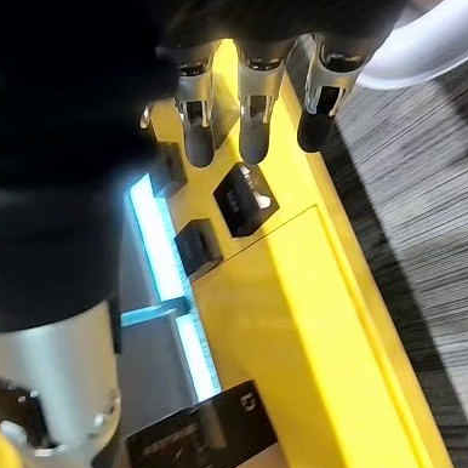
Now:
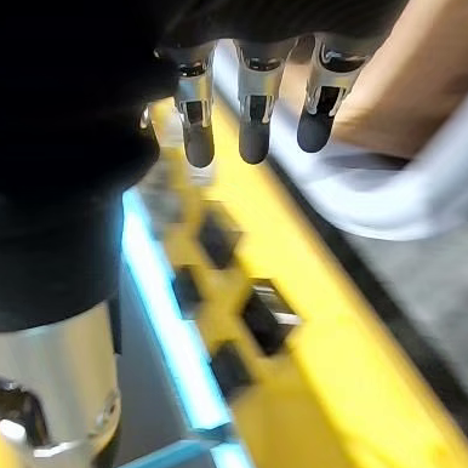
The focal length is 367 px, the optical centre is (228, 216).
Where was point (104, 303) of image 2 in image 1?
on the gripper
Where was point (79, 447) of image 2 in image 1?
on the gripper
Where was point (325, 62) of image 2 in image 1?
on the gripper
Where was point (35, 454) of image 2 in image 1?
on the gripper
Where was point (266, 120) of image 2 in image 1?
on the gripper
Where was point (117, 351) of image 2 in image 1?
on the gripper
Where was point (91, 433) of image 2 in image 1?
on the gripper
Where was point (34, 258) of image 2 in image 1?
on the gripper
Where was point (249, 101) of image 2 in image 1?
on the gripper
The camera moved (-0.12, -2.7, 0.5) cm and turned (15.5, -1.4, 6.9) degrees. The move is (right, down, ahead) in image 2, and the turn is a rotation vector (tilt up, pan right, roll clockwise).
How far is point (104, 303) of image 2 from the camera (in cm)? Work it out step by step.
Match in image 1: it moves with the camera, so can't triangulate
Depth: about 8.3 cm
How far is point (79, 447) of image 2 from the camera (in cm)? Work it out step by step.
Match in image 1: it moves with the camera, so can't triangulate
Depth: about 9.6 cm
